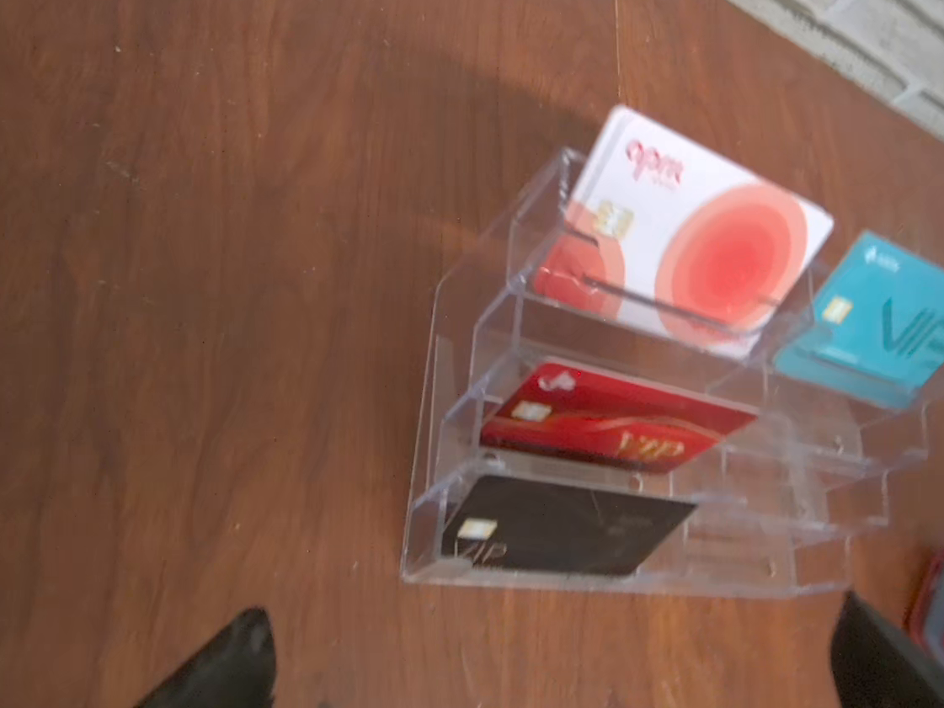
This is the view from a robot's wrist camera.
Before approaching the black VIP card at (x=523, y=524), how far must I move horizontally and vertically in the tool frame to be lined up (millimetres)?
You'd move 9 millimetres left and 54 millimetres down.

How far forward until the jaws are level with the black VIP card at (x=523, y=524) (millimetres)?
75 millimetres more.

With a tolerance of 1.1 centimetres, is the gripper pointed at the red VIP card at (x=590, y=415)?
no

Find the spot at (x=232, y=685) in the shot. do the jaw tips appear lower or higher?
In the shot, the jaw tips appear higher than the spot at (x=232, y=685).

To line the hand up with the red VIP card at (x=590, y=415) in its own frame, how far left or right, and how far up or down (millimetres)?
Move the gripper 13 millimetres right and 23 millimetres down.

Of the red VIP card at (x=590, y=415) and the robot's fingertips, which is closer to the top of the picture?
The red VIP card at (x=590, y=415) is nearer the top of the picture than the robot's fingertips.

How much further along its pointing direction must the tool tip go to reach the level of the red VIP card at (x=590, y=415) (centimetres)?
8.7 centimetres or so.

